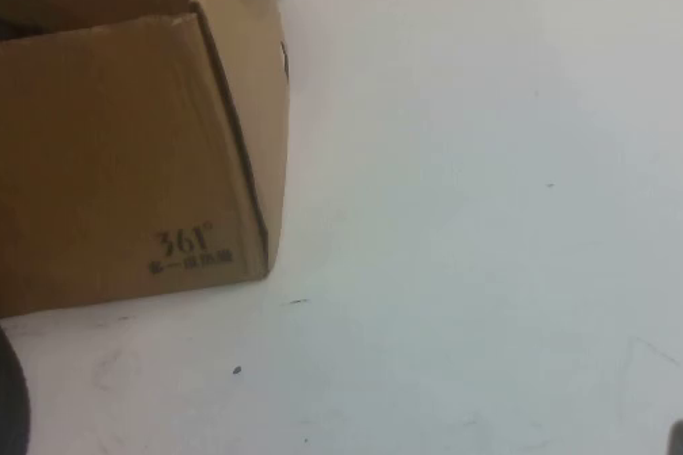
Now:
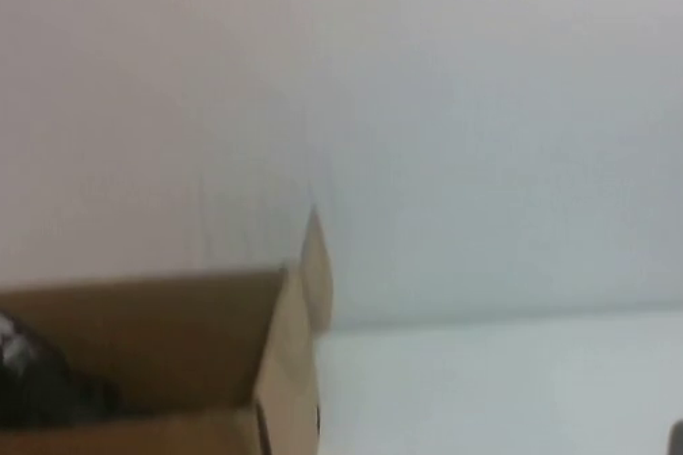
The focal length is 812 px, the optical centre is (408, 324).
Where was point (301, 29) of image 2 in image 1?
out of view
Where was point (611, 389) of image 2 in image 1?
[614, 19]
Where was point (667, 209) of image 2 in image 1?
out of view
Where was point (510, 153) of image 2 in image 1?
out of view
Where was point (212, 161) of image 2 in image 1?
out of view
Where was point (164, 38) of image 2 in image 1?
out of view
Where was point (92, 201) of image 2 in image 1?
out of view
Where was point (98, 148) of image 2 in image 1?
out of view
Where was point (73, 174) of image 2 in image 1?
out of view
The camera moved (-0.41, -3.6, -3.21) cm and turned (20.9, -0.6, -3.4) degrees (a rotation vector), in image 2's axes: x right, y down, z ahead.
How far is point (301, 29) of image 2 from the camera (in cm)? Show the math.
In image 1: out of view, so can't triangulate
Depth ~ 68.9 cm
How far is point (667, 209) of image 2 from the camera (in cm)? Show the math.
In image 1: out of view, so can't triangulate
Depth ~ 76.1 cm
